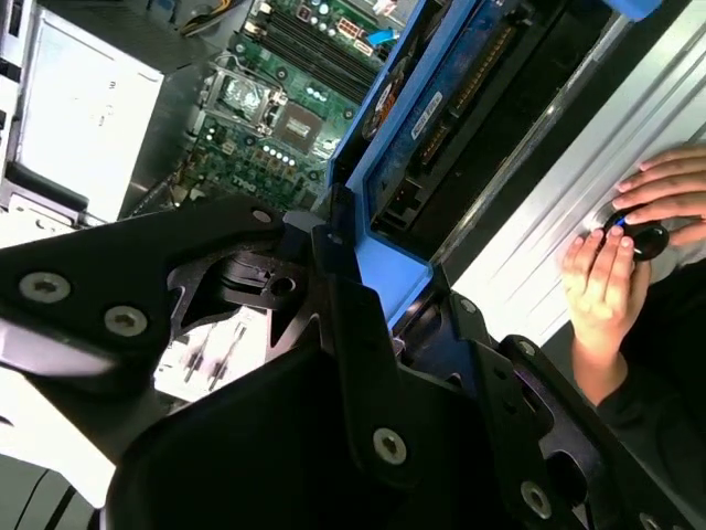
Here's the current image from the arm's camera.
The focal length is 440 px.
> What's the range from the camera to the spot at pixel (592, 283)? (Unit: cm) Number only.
49.5
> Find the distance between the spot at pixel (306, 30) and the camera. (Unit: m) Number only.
0.394
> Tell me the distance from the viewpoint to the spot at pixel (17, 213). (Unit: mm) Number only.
325
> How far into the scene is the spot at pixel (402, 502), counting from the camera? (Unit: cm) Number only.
6.2
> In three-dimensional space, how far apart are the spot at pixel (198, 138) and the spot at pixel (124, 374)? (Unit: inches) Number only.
16.9
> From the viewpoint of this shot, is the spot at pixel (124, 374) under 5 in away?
yes
